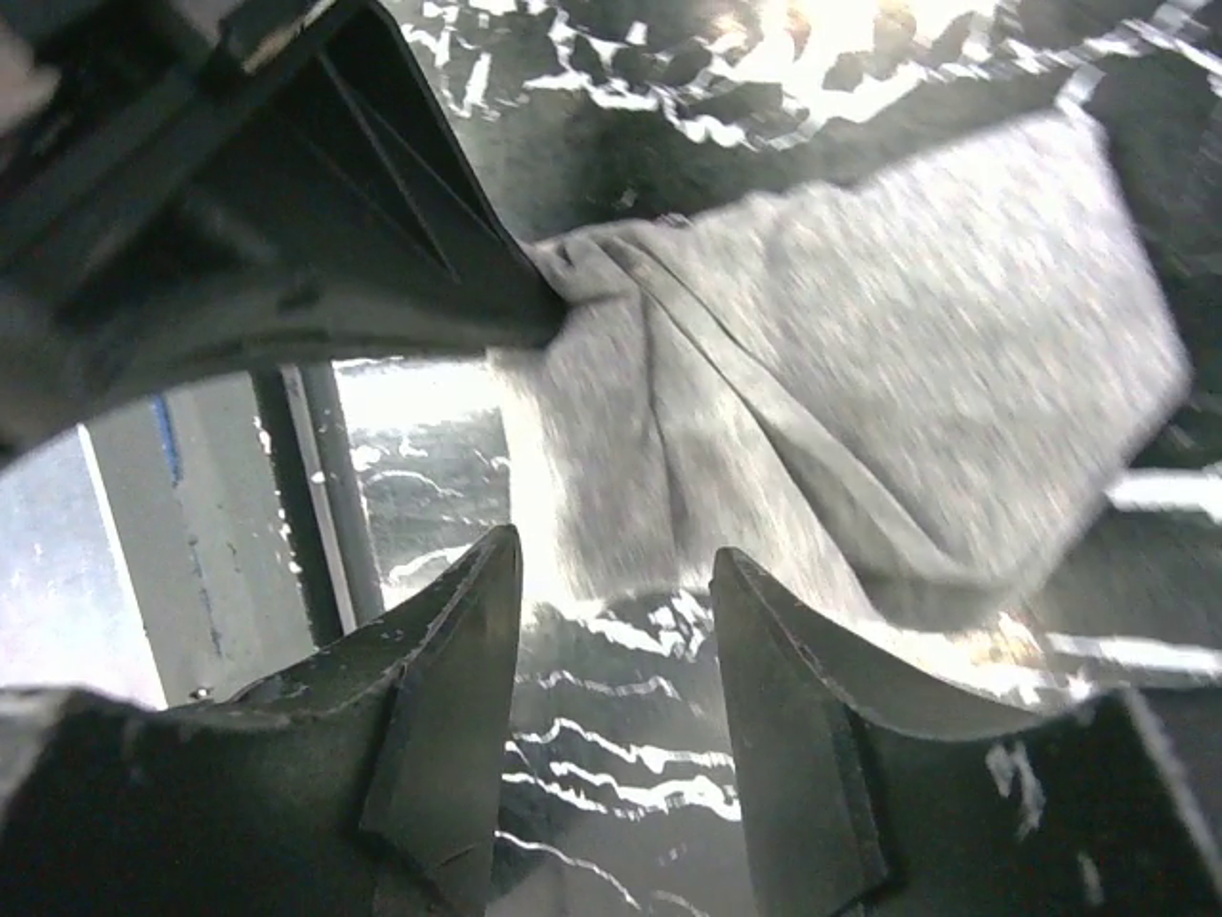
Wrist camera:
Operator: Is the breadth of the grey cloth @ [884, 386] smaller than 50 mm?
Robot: Nope.
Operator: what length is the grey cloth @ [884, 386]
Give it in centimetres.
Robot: About 14.0 cm.
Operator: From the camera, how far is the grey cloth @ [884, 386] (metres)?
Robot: About 0.157 m.
